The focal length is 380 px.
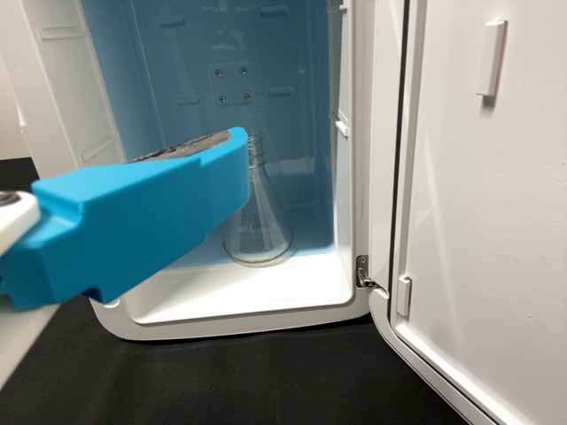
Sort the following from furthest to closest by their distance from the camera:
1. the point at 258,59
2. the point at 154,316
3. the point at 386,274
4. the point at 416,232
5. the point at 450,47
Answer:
the point at 258,59, the point at 154,316, the point at 386,274, the point at 416,232, the point at 450,47

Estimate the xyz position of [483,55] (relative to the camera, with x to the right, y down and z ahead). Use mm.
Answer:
(103, -80, 197)

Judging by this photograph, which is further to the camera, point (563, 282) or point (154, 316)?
point (154, 316)

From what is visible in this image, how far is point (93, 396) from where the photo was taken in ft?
1.116

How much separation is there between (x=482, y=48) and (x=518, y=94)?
31 millimetres

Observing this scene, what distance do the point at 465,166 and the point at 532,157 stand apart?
4.0 centimetres

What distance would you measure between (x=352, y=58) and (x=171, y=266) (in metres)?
0.297

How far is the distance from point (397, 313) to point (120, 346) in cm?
26.8

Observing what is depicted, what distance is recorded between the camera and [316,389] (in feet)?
1.063

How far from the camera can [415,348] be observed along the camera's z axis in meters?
0.309

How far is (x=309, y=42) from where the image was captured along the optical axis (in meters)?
0.444

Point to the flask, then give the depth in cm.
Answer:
(267,222), 42.9 cm

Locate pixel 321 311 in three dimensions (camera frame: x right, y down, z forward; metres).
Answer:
(0.040, 0.094, 0.371)

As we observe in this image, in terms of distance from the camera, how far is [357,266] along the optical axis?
0.349m

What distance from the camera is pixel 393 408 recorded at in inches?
11.88

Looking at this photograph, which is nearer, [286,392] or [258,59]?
[286,392]

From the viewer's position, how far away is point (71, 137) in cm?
29.4

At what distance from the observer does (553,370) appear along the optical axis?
209 millimetres
